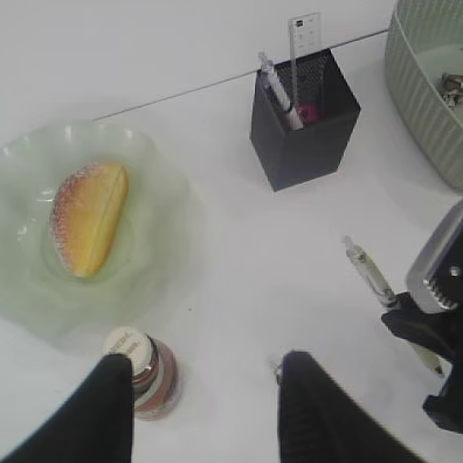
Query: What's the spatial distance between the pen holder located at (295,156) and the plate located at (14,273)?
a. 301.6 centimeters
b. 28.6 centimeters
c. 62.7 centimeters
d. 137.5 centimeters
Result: b
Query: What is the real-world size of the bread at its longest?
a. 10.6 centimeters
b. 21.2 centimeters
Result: a
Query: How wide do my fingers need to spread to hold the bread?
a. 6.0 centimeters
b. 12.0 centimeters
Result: a
